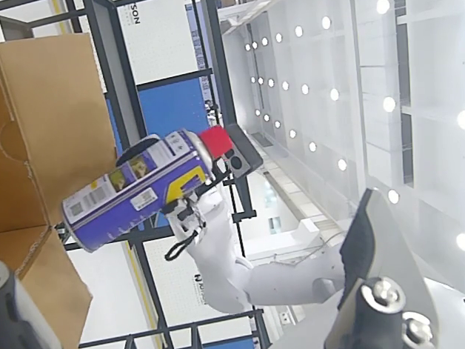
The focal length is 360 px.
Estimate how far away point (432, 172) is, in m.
5.331
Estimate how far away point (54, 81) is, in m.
0.434
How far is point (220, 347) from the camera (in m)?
3.731
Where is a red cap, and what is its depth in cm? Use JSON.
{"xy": [215, 137], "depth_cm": 39.5}
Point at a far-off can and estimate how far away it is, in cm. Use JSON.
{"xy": [166, 170], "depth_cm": 36.4}
